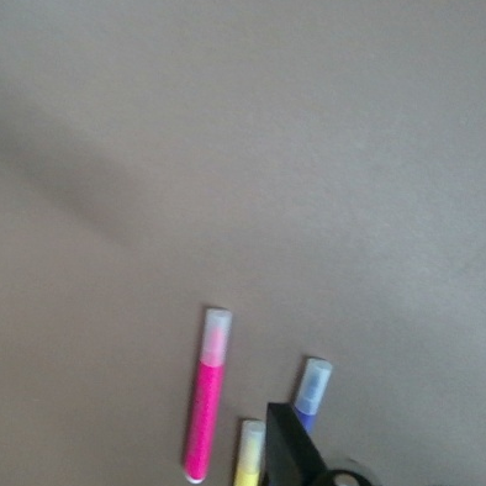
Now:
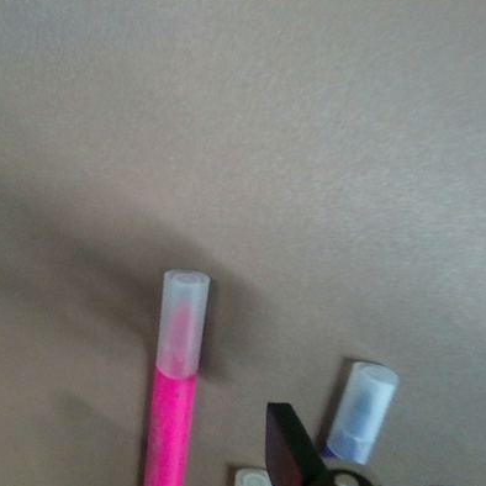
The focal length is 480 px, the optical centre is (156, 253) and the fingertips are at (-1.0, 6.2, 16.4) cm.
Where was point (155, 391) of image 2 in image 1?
[199, 374]
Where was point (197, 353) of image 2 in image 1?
[224, 353]
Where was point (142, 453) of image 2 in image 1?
[189, 410]
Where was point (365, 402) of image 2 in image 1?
[315, 380]
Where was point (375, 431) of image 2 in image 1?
[320, 396]
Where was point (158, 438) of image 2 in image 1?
[200, 401]
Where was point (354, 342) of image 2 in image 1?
[309, 346]
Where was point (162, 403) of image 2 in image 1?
[203, 381]
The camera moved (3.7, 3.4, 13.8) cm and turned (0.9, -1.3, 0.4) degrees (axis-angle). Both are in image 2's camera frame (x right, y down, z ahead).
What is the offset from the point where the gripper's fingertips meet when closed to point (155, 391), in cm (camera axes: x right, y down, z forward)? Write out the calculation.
In image 1: (199, 374)
Lens distortion: small
Corrected for the turn = (199, 374) rotated by (-0.9, 1.3, -0.4) degrees = (211, 382)
Parallax in x = 211 − 155 = 56 px
Pixels from centre = 211 − 156 = 55 px
Depth = (focal length × move right − pixels from centre × move ahead) ÷ parallax = (480 × 3.7 − 55 × 13.8) ÷ 56 = (1776 − 759) ÷ 56 = 1017 ÷ 56 = 18.2 cm
Right of the camera = (x − centre x) × depth ÷ focal length = (155 − 156) × 18.2 ÷ 480 = 0.0 cm
Down from the camera = (y − centre y) × depth ÷ focal length = (391 − 253) × 18.2 ÷ 480 = 5.2 cm
From the fingertips = (right, down, depth) − fingertips = (0.0, 5.2, 18.2) − (-1.0, 6.2, 16.4) = (1.0, -1.0, 1.8) cm
Is that point where the fingertips would close? no
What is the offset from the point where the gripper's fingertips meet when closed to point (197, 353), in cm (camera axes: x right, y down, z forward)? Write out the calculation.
In image 1: (224, 353)
Lens distortion: small
Corrected for the turn = (224, 353) rotated by (-0.9, 1.3, -0.4) degrees = (236, 361)
Parallax in x = 236 − 197 = 39 px
Pixels from centre = 236 − 156 = 80 px
Depth = (focal length × move right − pixels from centre × move ahead) ÷ parallax = (480 × 3.7 − 80 × 13.8) ÷ 39 = (1776 − 1104) ÷ 39 = 672 ÷ 39 = 17.2 cm
Right of the camera = (x − centre x) × depth ÷ focal length = (197 − 156) × 17.2 ÷ 480 = 1.5 cm
Down from the camera = (y − centre y) × depth ÷ focal length = (353 − 253) × 17.2 ÷ 480 = 3.6 cm
From the fingertips = (right, down, depth) − fingertips = (1.5, 3.6, 17.2) − (-1.0, 6.2, 16.4) = (2.5, -2.6, 0.8) cm
Is that point where the fingertips would close? no
